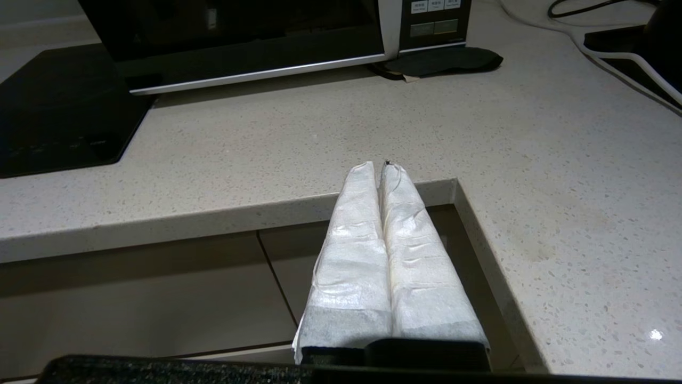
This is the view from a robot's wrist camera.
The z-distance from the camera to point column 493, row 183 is 0.33 m.
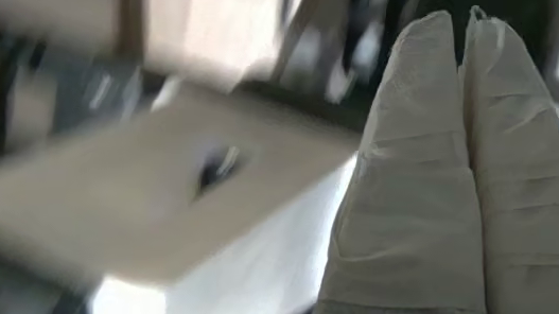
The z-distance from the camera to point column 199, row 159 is 0.32 m.
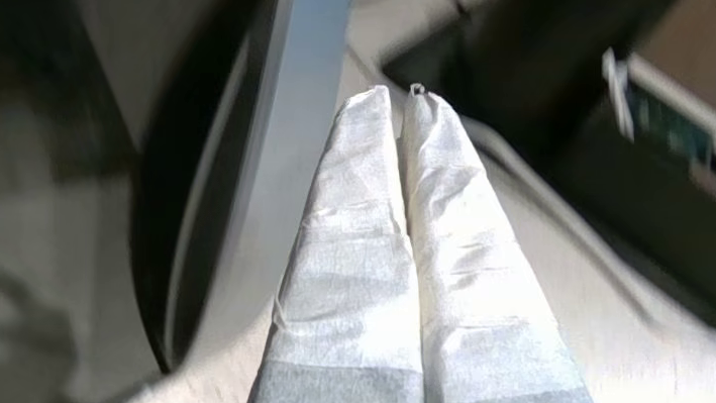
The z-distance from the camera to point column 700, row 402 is 0.46 m.
